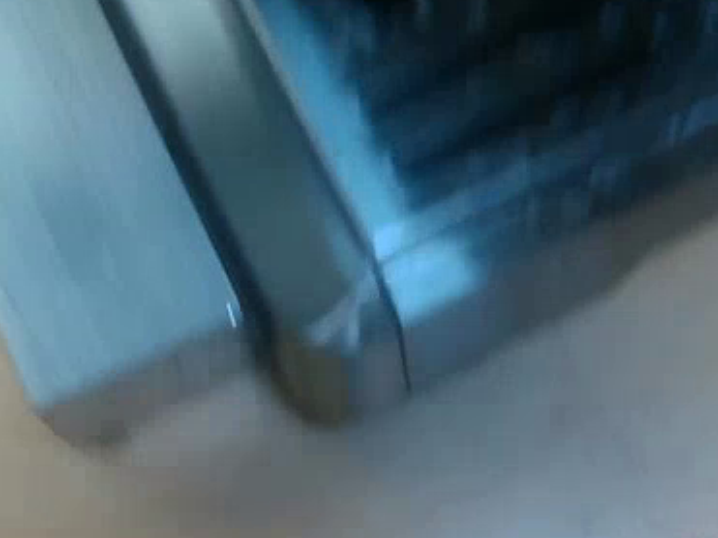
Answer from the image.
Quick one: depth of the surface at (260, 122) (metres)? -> 0.268 m.
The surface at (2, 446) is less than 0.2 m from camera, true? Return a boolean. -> False
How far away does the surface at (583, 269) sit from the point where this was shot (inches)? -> 11.1 in.
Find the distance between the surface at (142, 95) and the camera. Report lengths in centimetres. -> 27.3 cm.
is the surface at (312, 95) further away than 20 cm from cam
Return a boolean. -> True
